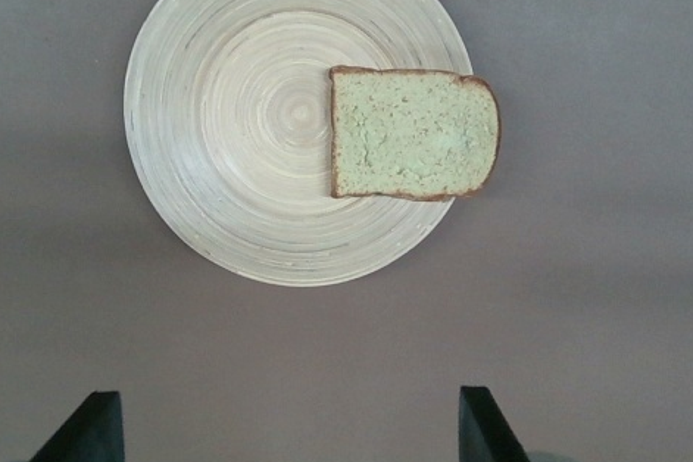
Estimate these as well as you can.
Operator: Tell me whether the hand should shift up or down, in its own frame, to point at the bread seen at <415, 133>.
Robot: Go up.
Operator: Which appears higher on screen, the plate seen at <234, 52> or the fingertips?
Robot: The plate seen at <234, 52> is higher in the frame.
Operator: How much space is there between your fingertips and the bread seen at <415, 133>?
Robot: Roughly 35 centimetres.
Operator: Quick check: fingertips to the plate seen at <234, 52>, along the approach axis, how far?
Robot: 35 centimetres along the approach axis.
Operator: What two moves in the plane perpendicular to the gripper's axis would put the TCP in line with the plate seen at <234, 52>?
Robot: It's 7 centimetres to the left and 15 centimetres up.
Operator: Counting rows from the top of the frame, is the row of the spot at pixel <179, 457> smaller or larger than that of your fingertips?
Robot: The row number is larger for the spot at pixel <179, 457>.
